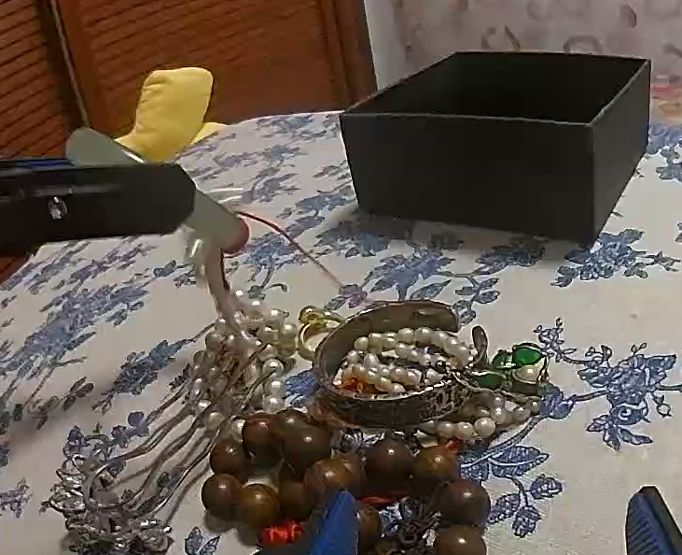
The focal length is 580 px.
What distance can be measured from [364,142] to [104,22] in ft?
2.79

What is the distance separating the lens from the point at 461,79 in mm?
355

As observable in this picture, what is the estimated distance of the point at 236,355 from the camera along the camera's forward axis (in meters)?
0.21

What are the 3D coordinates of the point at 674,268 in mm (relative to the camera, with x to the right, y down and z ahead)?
(135, -7, 208)

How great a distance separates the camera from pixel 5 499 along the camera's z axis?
20.2 centimetres

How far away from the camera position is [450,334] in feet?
0.67

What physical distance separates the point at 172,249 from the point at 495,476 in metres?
0.25

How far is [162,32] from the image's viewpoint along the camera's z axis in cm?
100.1

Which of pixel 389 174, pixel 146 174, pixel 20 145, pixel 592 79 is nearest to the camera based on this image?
pixel 146 174

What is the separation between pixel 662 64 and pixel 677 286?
79.74 inches

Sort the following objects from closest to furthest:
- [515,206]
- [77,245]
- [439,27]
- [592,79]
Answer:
[515,206], [592,79], [77,245], [439,27]

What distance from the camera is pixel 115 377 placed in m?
0.25

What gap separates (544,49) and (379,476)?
2206mm

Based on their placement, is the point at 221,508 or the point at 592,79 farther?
the point at 592,79

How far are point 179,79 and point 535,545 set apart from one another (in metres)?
0.75

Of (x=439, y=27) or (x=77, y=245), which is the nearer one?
(x=77, y=245)

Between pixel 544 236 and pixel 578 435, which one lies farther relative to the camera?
pixel 544 236

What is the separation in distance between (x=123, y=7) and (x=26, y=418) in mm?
902

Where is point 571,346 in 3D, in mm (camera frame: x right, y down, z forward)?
(79, 23, 187)

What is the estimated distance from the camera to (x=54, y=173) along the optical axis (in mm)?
127

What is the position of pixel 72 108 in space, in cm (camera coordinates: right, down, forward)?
(-48.6, -30.1, 90.7)

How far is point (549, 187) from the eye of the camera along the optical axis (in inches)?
9.08

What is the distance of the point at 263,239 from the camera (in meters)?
0.32
